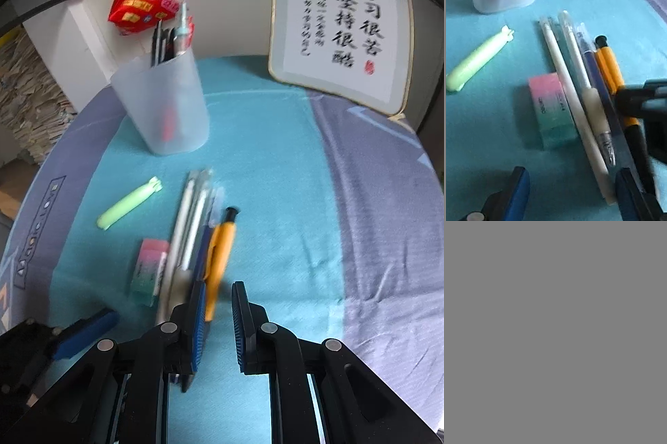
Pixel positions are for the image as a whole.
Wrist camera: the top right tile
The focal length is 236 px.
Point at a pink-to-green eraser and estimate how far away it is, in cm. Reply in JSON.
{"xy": [553, 111], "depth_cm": 13.4}
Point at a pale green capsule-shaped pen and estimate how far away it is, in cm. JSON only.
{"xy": [477, 57], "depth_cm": 15.3}
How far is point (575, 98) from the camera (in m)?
0.14
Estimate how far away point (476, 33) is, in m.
0.18
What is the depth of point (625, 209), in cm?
9.4
